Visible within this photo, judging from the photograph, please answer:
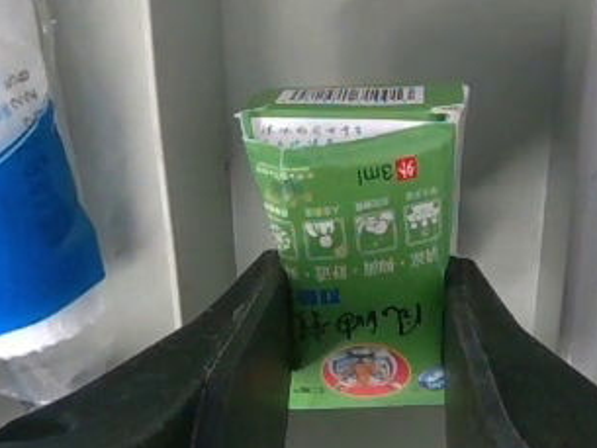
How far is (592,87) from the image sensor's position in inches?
4.79

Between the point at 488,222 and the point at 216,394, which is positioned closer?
the point at 216,394

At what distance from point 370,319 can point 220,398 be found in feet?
0.189

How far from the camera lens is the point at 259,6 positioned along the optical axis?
0.524ft

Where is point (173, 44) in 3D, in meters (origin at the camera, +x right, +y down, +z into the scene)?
(-0.022, -0.032, 0.154)

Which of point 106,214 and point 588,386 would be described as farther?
point 106,214

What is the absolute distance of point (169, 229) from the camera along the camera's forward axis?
15.9 centimetres

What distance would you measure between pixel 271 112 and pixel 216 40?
3.9 cm

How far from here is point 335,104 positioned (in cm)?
13.2

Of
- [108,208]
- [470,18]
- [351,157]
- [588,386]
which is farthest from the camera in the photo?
[108,208]

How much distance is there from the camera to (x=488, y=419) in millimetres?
76

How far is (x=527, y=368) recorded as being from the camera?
0.091 meters

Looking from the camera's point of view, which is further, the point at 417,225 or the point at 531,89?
the point at 531,89

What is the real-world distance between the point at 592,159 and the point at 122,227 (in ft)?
0.336

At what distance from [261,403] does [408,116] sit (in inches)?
1.88

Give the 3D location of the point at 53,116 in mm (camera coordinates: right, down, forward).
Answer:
(-45, -20, 164)

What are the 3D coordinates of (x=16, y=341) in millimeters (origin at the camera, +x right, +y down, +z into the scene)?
(-51, 21, 166)

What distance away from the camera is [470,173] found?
0.546ft

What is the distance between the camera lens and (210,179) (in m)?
0.170

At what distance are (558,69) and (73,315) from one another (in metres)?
0.104

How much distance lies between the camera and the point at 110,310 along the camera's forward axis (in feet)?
0.645

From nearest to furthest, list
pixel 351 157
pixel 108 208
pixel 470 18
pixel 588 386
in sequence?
pixel 588 386, pixel 351 157, pixel 470 18, pixel 108 208

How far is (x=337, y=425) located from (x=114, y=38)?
8.8 cm
